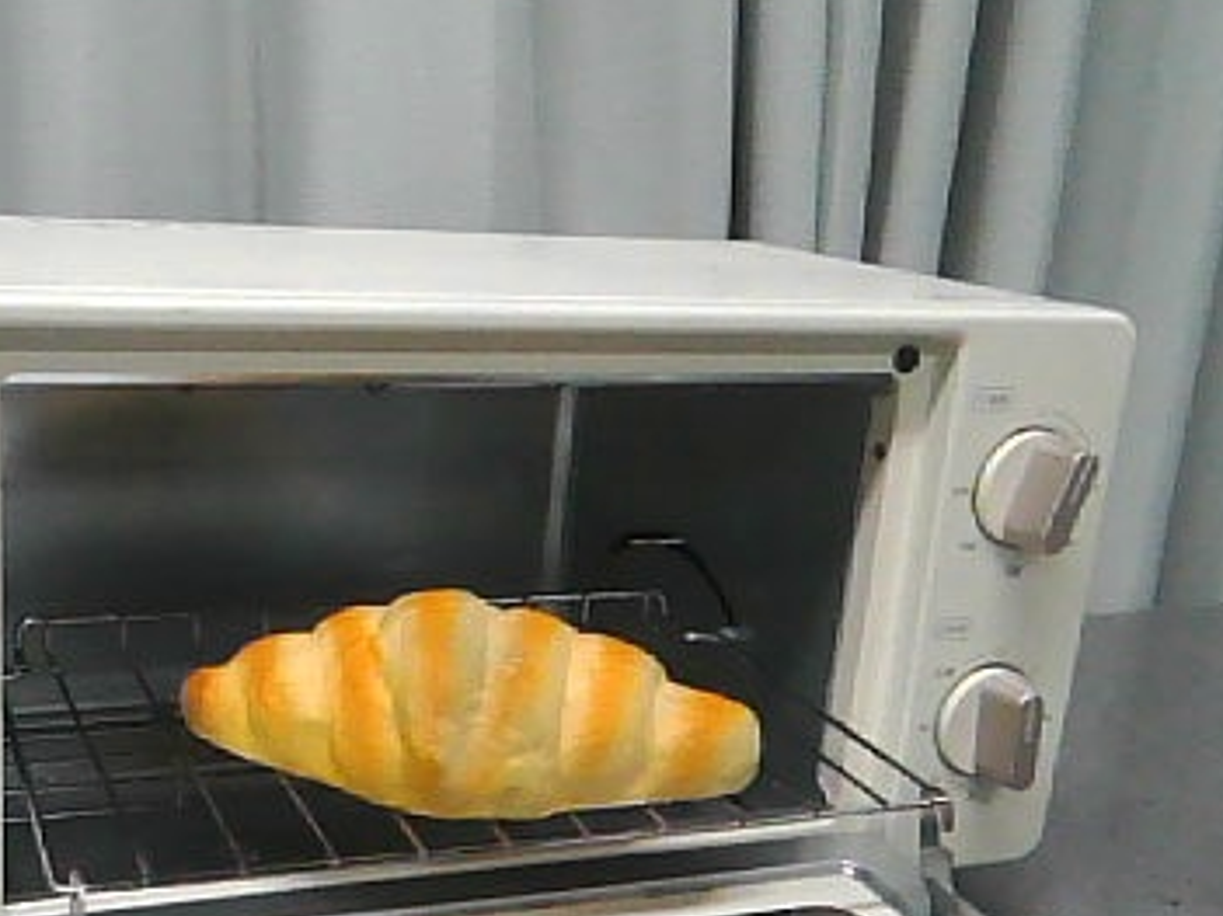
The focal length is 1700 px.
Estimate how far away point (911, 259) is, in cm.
87.3
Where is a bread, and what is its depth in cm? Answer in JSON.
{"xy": [447, 705], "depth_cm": 43.6}
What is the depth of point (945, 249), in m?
0.899
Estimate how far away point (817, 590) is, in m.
0.554
